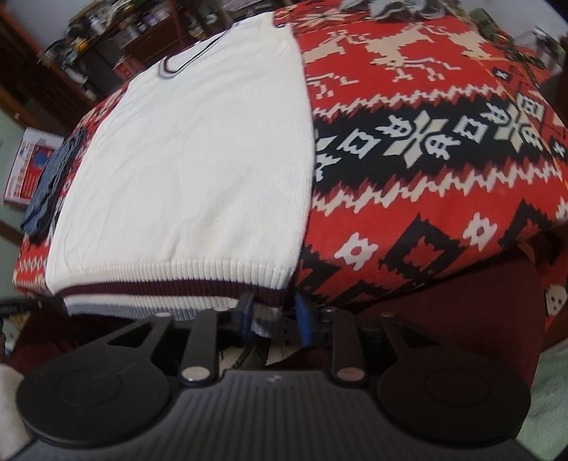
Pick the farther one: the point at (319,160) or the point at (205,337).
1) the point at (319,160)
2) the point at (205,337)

1

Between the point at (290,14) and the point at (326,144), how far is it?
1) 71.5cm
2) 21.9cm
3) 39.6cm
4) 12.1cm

3

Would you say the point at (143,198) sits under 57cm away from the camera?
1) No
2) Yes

2

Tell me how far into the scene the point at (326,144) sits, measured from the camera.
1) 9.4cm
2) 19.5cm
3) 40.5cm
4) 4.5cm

2

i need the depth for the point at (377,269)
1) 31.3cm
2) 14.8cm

2

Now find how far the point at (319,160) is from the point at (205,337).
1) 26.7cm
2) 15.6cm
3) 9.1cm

2

